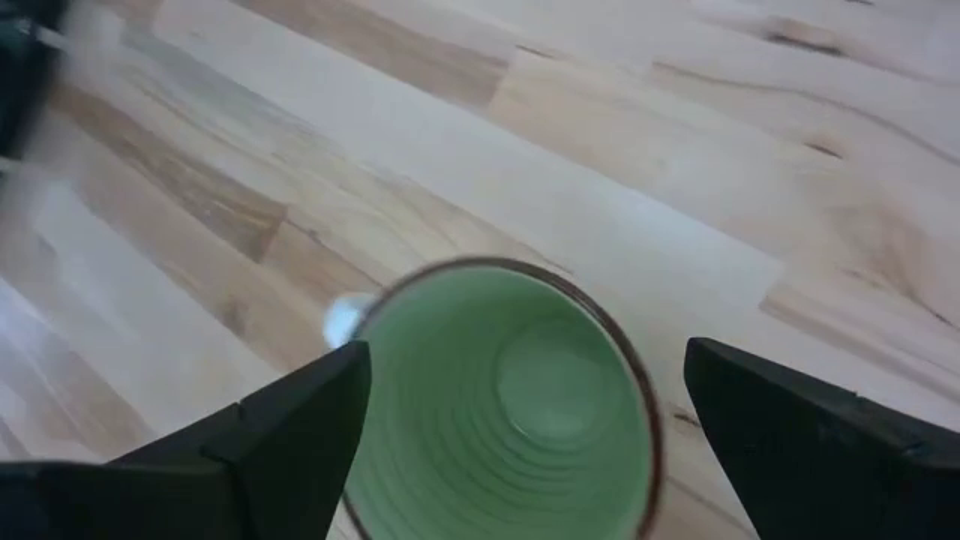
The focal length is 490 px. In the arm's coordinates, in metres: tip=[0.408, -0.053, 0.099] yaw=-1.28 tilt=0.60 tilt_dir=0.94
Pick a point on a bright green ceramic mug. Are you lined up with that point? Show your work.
Bright green ceramic mug: at (512, 450)
Where the gripper would land, going straight down: (601, 339)
Error right in the picture ≈ -0.033 m
Error up in the picture ≈ -0.044 m
Picture right, in the arm's axes = (cos(yaw), sin(yaw)) = (cos(-1.28), sin(-1.28)) = (0.287, -0.958)
Picture up, in the arm's axes = (-sin(yaw), cos(yaw)) = (0.958, 0.287)
Move = error right × picture right + error up × picture up = -0.033 × (0.287, -0.958) + (-0.044) × (0.958, 0.287) = (-0.052, 0.019) m
New position = tip + move = (0.408, -0.053) + (-0.052, 0.019) = (0.356, -0.034) m
Distance to move = √((-0.052)² + 0.019²) = 0.055 m
Lined up (within 0.02 m)? 0.055 ≥ 0.02, so no
